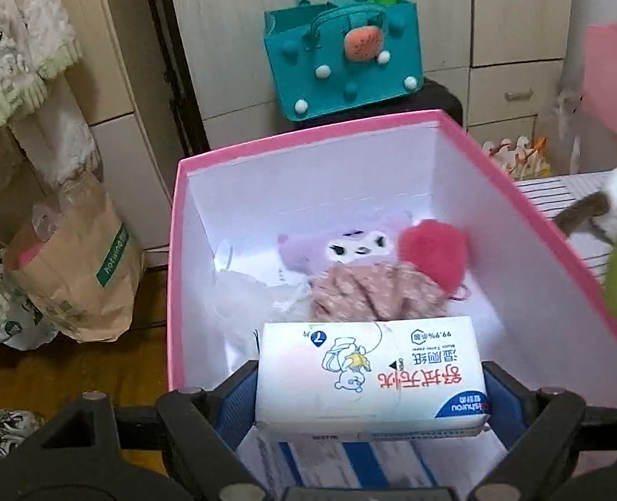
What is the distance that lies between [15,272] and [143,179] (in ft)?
1.513

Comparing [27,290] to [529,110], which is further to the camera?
[529,110]

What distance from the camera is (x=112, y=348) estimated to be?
1154mm

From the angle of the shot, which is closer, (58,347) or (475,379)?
(475,379)

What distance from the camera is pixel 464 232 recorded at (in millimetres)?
317

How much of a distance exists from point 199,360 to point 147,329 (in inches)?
41.19

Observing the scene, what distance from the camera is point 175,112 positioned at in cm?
119.4

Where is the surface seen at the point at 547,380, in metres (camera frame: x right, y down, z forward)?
(0.148, 0.082, 0.234)

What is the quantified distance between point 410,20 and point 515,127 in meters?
0.632

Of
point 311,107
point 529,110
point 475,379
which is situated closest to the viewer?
point 475,379

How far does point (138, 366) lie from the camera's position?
1100mm

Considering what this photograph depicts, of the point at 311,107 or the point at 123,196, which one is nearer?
the point at 311,107

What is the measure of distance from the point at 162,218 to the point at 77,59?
556 mm

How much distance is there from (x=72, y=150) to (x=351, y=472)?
3.385 feet

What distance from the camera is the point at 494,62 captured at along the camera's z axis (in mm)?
1026

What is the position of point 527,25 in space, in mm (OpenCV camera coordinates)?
(572, -625, 962)

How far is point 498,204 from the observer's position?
25.7 centimetres

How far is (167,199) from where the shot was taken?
1.200 meters

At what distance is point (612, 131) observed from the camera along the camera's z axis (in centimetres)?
92.1

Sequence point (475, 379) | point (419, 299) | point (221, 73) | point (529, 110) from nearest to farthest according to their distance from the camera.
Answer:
point (475, 379) < point (419, 299) < point (221, 73) < point (529, 110)

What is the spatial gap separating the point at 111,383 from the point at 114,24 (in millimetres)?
915

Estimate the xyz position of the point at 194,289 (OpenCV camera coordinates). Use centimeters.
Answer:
(-6.9, 2.3, 25.6)

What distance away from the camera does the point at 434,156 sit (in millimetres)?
337
